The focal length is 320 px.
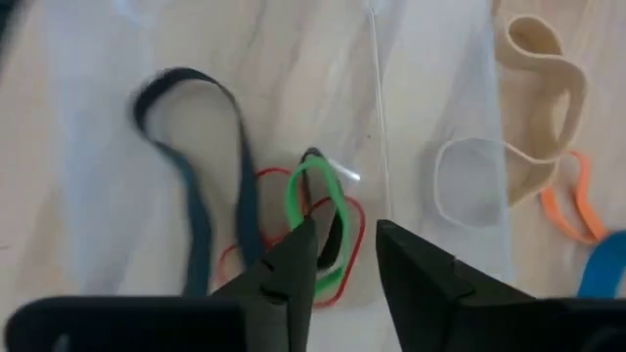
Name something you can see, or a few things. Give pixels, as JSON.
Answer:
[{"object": "green rubber band", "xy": [345, 227]}]

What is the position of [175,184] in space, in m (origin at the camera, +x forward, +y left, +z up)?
(0.159, 0.070, -0.003)

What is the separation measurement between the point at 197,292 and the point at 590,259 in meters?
0.211

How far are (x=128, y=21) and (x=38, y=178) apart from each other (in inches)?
3.47

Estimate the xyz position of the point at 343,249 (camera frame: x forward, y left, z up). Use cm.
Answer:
(16.4, -1.5, -3.7)

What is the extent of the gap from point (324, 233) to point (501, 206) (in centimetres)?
9.8

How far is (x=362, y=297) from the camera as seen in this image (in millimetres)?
163

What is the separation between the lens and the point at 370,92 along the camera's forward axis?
6.58 inches

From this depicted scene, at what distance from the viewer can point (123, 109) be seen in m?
0.158

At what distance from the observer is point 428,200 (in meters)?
0.168

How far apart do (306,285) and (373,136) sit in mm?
107

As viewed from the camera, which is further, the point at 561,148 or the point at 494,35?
the point at 494,35

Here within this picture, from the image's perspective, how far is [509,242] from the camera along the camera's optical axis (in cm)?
17.1

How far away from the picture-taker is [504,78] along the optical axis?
17.2cm

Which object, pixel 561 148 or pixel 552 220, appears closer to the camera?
pixel 561 148

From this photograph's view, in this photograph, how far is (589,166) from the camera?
17.5 cm

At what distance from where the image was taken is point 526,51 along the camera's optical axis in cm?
17.0
